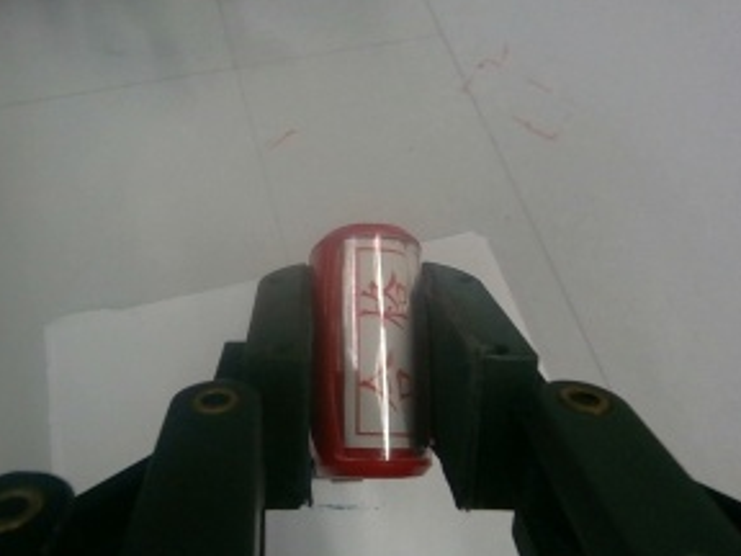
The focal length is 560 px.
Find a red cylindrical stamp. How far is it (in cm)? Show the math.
Position in the image: (364, 261)
Opposite edges: (359, 224), (372, 476)
Size in pixels = √((372 - 359)² + (476 - 224)²) = 252 px
True size ≈ 4.5 cm
Depth = focal length · true size / size in pixels = 560 · 4.5 / 252 = 10.0 cm
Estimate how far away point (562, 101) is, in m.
0.232
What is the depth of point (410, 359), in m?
0.094
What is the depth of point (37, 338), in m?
0.180
